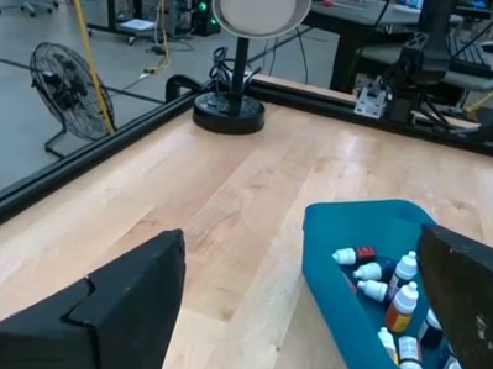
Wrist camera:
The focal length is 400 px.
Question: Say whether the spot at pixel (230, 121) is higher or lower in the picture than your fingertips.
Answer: Higher

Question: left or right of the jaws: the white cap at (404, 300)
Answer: Right

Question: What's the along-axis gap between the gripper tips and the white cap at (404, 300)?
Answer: 0.178 m

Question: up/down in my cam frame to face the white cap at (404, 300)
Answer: Down

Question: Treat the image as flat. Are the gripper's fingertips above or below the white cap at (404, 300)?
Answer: Above

